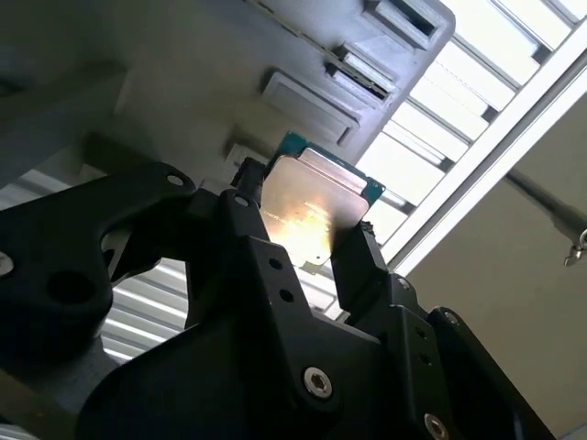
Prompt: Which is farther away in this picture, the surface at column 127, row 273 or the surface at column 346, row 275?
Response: The surface at column 346, row 275.

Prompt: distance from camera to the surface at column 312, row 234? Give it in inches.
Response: About 5.8 inches.

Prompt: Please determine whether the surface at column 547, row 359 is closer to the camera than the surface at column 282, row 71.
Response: No.

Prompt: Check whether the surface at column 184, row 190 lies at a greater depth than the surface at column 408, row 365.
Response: Yes.

